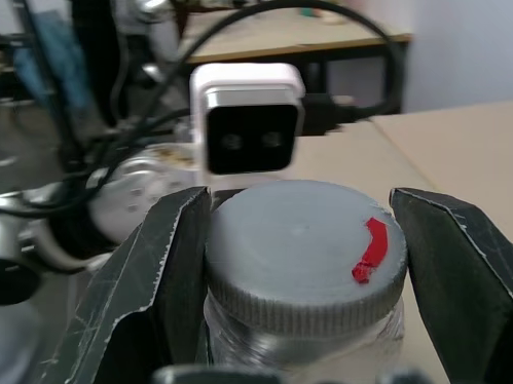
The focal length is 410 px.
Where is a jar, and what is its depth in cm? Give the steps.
Position in the image: (307, 256)
Endpoints: (209, 289), (401, 293)
Size in the image = sqrt((401 - 209)**2 + (293 - 289)**2) = 192 px
True size ~ 4.0 cm
Depth = focal length * true size / size in the image = 410 * 4.0 / 192 = 8.5 cm
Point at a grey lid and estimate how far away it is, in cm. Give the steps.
Position in the image: (289, 240)
Endpoints: (207, 258), (405, 258)
Size in the image = 405 - 207 = 198 px
True size ~ 4.2 cm
Depth = focal length * true size / size in the image = 410 * 4.2 / 198 = 8.7 cm
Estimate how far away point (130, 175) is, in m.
0.254
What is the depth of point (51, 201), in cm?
26.8
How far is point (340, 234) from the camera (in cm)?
9.0
